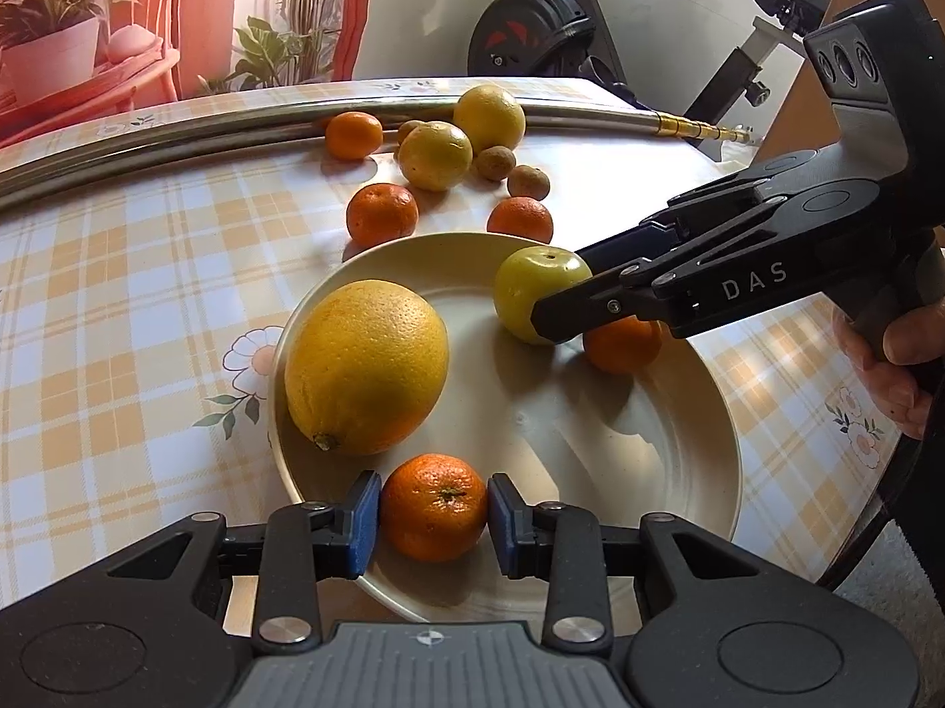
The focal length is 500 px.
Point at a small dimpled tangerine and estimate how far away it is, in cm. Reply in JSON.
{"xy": [433, 506], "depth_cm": 13.5}
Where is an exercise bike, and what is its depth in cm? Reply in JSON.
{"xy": [548, 22], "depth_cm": 101.4}
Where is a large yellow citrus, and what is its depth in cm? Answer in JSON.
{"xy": [368, 366], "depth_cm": 14.6}
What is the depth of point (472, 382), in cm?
20.9
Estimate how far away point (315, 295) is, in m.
0.196
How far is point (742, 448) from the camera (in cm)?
22.2
